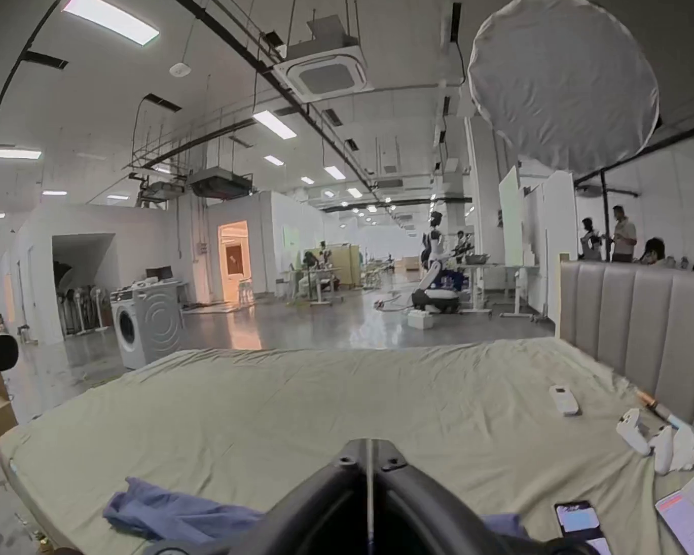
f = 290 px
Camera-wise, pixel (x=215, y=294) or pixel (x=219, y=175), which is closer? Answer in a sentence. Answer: Between pixel (x=219, y=175) and pixel (x=215, y=294), the nearer to the camera turns out to be pixel (x=219, y=175).
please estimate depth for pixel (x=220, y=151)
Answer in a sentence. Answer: Measured from the camera, pixel (x=220, y=151) is 7.12 m away.
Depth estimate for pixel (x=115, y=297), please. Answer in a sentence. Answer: By my estimate, pixel (x=115, y=297) is 2.40 m from the camera.
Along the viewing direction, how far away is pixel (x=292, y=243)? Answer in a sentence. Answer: The distance from the camera to pixel (x=292, y=243) is 7.82 m.
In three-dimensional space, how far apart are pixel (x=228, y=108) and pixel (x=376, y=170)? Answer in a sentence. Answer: The distance of pixel (x=228, y=108) from pixel (x=376, y=170) is about 4.30 m.
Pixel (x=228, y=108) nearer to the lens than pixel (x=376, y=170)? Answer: Yes
